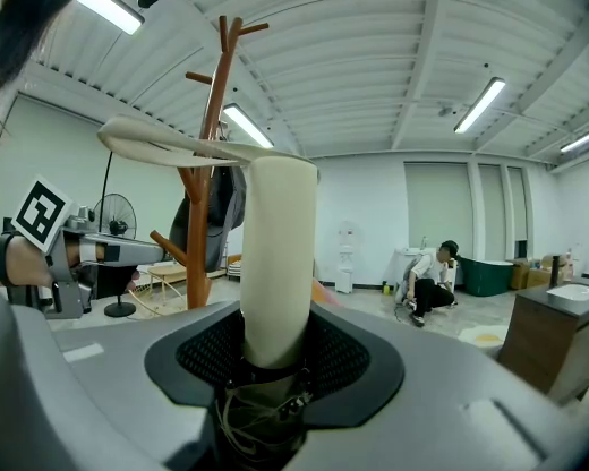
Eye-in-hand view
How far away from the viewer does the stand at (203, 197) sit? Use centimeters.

26.3 cm

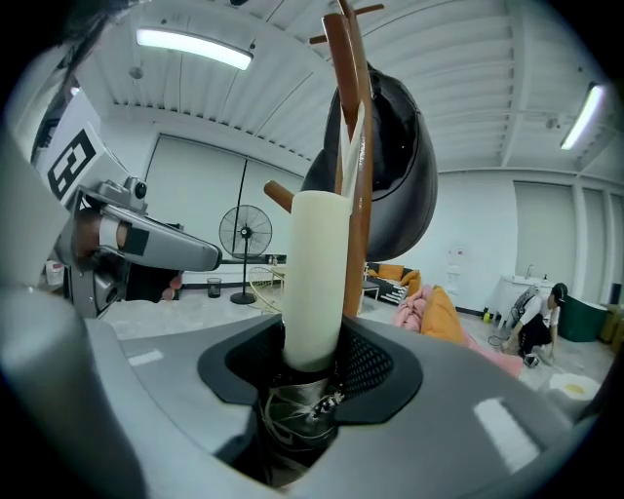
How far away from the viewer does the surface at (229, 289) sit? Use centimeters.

227.3 cm

